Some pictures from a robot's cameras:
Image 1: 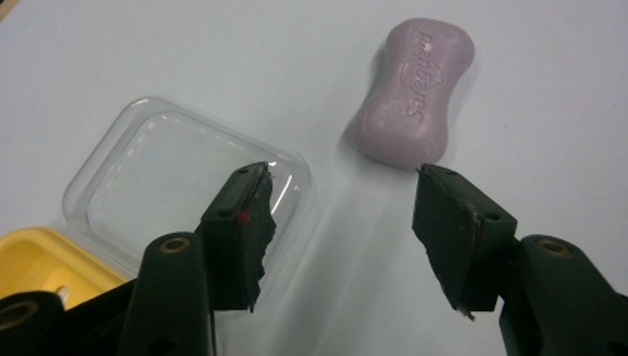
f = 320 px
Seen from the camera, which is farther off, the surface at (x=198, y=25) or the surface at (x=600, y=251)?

the surface at (x=198, y=25)

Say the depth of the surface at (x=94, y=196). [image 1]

20.3 cm

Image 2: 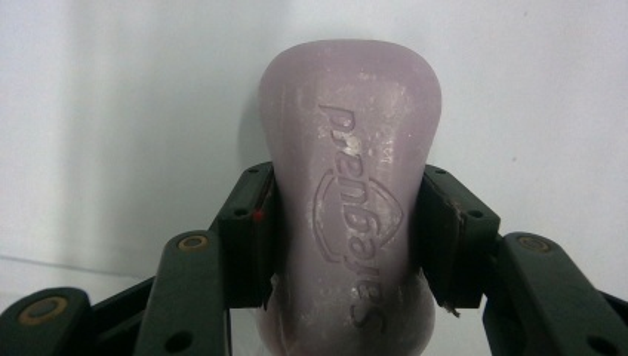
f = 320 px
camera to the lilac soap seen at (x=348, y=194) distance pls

6.8 cm

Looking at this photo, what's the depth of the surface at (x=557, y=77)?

11.5 cm

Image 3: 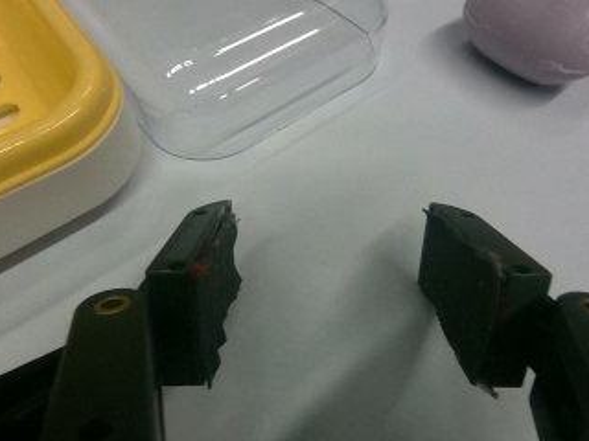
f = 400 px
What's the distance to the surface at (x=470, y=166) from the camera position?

12.9 cm

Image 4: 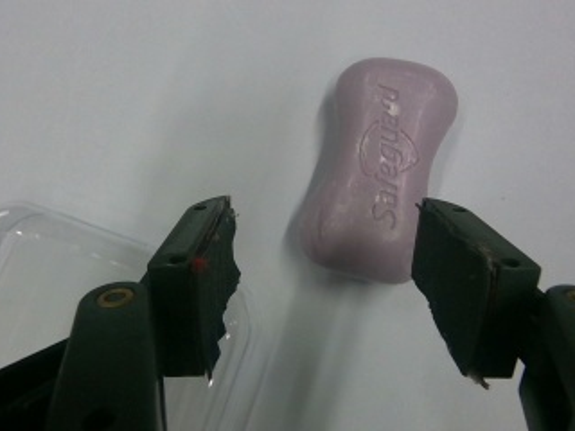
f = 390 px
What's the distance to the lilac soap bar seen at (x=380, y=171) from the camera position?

14.4 cm

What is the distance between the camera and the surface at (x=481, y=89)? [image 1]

19.6 cm

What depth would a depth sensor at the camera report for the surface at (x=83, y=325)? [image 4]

6.3 cm

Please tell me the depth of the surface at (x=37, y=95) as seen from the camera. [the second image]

11.6 cm

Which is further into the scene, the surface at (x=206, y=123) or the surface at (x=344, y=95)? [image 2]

the surface at (x=206, y=123)

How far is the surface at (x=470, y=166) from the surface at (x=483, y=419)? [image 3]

7.5 cm

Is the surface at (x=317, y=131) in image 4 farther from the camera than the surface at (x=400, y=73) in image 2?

yes

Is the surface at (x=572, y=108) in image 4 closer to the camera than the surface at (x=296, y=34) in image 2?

no

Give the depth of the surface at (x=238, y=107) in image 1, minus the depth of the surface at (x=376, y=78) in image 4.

5.8 cm

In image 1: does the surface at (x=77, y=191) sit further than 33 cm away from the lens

no

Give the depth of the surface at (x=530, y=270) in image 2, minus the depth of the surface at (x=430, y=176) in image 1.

-3.5 cm

